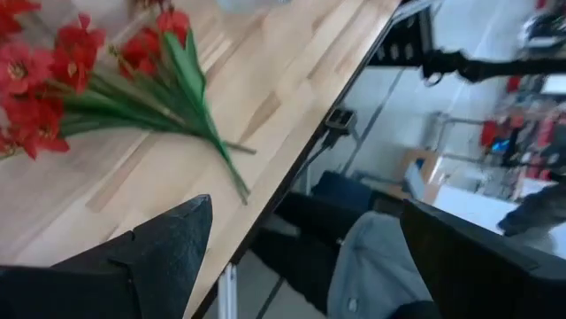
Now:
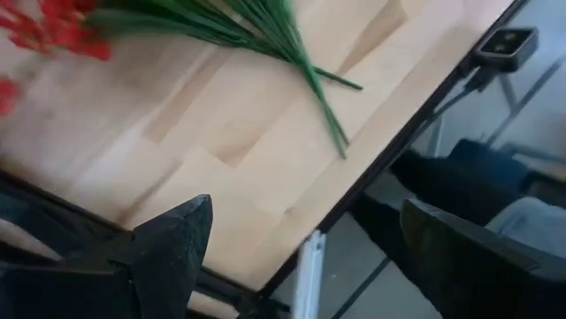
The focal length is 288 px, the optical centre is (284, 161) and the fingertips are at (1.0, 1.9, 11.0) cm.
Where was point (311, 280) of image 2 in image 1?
[229, 304]
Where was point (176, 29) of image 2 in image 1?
[123, 125]
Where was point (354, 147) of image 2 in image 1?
[253, 195]
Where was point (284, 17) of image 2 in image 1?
[201, 109]
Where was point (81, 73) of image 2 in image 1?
[33, 164]
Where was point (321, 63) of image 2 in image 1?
[226, 137]
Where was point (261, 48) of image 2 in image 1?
[184, 131]
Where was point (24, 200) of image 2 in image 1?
out of view
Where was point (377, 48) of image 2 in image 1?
[263, 124]
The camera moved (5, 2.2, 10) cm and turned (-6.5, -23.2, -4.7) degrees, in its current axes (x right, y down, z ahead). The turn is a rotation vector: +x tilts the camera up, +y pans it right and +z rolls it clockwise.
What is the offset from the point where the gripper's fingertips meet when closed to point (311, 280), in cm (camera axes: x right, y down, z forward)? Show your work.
Match in image 1: (229, 304)
Lens distortion: small
Without the rotation = (229, 304) rotated by (6.5, 23.2, 4.7) degrees = (337, 265)
Shift in x = 337 - 311 = 26 px
Pixels from centre = 337 - 284 = 53 px
Depth = (focal length * move right - pixels from centre * move ahead) / shift = (288 * 5 - 53 * 10) / 26 = (1440 - 530) / 26 = 910 / 26 = 35.0 cm
Right of the camera = (x - centre x) * depth / focal length = (311 - 284) * 35.0 / 288 = 3.3 cm
Down from the camera = (y - centre y) * depth / focal length = (280 - 161) * 35.0 / 288 = 14.5 cm
Offset = (right, down, depth) - fingertips = (3.3, 14.5, 35.0) - (1.0, 1.9, 11.0) = (2.3, 12.6, 24.0) cm
Between the fingers? no
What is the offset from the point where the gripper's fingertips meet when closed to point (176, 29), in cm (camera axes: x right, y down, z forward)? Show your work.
Match in image 1: (123, 125)
Lens distortion: small
Without the rotation = (123, 125) rotated by (6.5, 23.2, 4.7) degrees = (256, 90)
Shift in x = 256 - 176 = 80 px
Pixels from centre = 256 - 284 = -28 px
Depth = (focal length * move right - pixels from centre * move ahead) / shift = (288 * 5 - (-28) * 10) / 80 = (1440 - (-280)) / 80 = 1720 / 80 = 21.5 cm
Right of the camera ~ -8.2 cm
Down from the camera ~ -10.0 cm
Offset = (right, down, depth) - fingertips = (-8.2, -10.0, 21.5) - (1.0, 1.9, 11.0) = (-9.2, -11.9, 10.5) cm
Between the fingers? no
